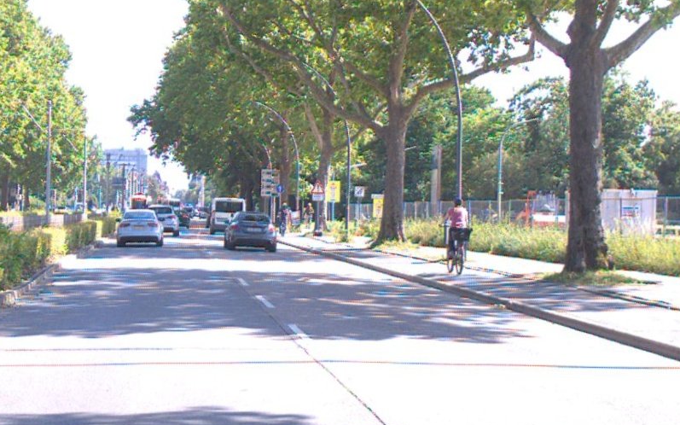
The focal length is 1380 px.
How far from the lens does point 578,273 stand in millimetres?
28856

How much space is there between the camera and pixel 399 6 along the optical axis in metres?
48.5

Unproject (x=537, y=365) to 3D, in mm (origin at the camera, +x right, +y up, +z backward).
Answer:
(2078, -1548, -14947)

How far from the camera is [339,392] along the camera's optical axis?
472 inches

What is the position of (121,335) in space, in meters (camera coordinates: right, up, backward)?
(-2.71, -1.46, -16.92)

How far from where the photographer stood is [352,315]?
20.7 m

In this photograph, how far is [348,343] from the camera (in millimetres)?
16320

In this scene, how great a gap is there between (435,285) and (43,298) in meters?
9.75

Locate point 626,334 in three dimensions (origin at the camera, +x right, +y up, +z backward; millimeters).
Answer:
(3693, -1509, -18457)

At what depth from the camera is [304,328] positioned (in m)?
18.0

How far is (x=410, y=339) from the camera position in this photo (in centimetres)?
1731

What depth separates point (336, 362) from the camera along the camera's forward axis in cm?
1421

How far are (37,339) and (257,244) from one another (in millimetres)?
33907

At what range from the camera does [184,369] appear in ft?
43.7
